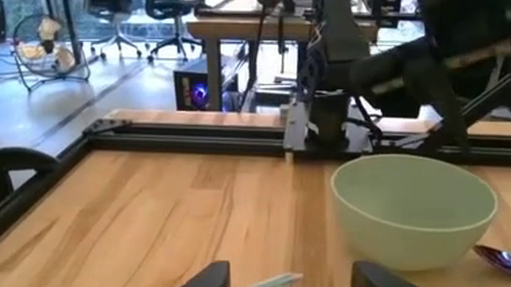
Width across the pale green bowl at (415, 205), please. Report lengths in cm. 14.3 cm
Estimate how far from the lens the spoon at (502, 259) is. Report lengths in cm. It's 43.1 cm away.
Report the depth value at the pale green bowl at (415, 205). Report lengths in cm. About 49.7 cm.
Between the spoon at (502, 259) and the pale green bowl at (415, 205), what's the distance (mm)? I get 105 mm.
